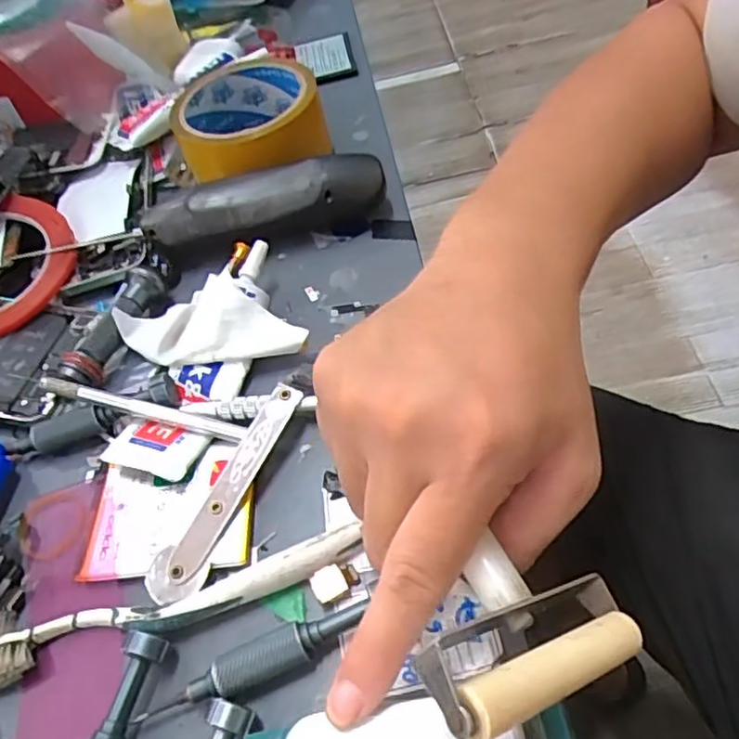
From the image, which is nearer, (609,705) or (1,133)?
(1,133)

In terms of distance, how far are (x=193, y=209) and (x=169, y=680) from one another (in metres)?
0.249

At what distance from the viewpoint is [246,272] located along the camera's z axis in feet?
1.156

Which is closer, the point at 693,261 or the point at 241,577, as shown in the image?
the point at 241,577

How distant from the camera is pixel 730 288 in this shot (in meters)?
1.199

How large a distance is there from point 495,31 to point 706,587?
1915mm

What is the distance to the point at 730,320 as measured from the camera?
1.159 meters

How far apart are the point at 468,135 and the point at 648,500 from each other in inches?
53.33

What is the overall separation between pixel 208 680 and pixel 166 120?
359 millimetres

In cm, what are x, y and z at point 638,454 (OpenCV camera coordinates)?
(22.3, 7.1, 53.7)

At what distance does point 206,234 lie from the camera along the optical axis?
379 mm

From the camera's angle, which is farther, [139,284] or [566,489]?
[139,284]

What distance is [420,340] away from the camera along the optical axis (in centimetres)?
21.9

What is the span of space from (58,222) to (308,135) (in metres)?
0.168

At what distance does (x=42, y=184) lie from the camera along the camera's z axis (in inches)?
17.53

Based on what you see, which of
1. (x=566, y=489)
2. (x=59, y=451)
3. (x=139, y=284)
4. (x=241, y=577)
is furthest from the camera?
(x=139, y=284)

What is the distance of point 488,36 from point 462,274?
6.523ft

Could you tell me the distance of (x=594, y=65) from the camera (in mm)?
338

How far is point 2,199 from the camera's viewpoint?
41.1cm

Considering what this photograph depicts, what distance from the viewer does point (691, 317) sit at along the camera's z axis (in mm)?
1176

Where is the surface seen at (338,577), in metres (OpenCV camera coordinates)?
(-0.012, 0.084, 0.260)

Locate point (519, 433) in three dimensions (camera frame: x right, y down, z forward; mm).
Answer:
(46, 19, 198)

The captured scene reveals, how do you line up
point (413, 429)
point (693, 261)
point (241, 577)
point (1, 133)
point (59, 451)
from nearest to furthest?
point (413, 429), point (241, 577), point (59, 451), point (1, 133), point (693, 261)
